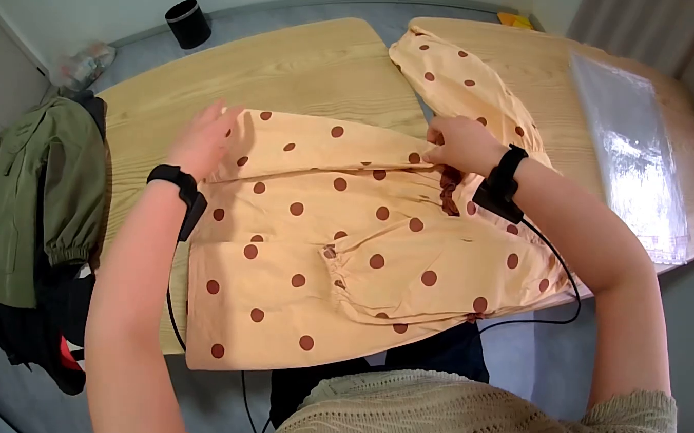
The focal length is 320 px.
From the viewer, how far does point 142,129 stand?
496mm

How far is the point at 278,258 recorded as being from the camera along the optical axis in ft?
1.282

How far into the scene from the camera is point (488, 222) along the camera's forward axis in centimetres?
39.6

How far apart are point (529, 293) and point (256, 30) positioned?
2015mm

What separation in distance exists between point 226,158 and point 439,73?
14.71 inches

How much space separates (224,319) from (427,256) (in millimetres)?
267

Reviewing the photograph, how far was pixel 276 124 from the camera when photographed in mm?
454

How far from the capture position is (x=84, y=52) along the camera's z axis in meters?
1.319

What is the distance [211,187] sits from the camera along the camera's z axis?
0.438m

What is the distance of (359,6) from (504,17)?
3.215 feet

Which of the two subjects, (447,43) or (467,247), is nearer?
(467,247)

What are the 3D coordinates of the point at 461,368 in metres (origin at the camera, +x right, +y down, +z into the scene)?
(0.207, 0.266, 0.484)

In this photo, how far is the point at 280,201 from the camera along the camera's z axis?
0.419 metres

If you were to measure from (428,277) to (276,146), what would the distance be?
0.278 metres

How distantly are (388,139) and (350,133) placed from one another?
56 millimetres

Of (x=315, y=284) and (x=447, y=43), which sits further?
(x=447, y=43)

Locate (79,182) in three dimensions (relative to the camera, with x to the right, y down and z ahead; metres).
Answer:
(-0.448, -0.055, 0.388)

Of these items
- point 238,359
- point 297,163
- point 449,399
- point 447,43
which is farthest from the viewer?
point 447,43

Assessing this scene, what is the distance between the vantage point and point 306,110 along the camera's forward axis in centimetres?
47.9

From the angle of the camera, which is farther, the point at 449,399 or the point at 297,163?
the point at 297,163

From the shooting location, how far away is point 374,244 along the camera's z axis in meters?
0.381

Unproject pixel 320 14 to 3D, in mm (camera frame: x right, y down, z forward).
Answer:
(-141, -1310, 1746)

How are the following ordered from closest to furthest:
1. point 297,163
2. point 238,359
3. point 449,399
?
point 449,399 < point 238,359 < point 297,163
